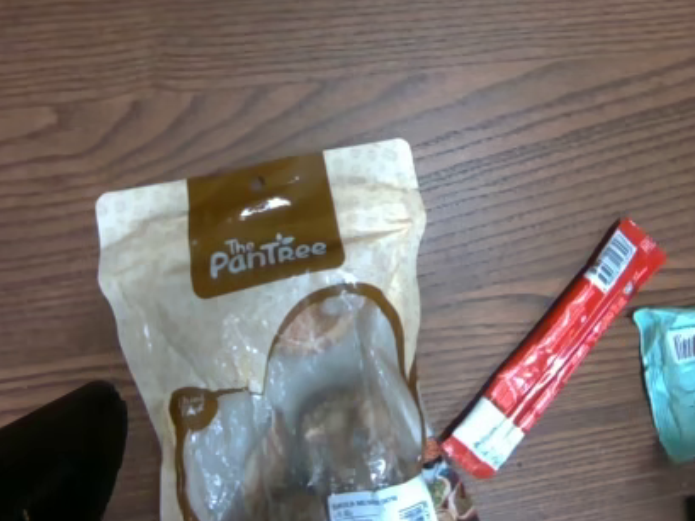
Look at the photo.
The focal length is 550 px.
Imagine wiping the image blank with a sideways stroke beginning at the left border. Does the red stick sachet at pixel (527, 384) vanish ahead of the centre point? no
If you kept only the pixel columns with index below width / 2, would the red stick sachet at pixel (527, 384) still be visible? no
